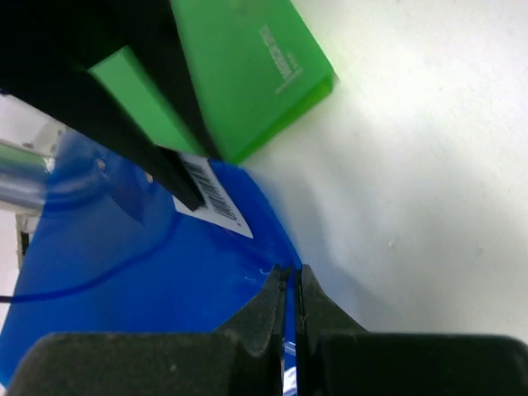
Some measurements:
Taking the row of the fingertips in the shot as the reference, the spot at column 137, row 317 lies below it.
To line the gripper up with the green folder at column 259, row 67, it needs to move 1.9cm to the left.
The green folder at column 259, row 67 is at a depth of 23.8cm.
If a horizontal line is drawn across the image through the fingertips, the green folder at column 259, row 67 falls above it.
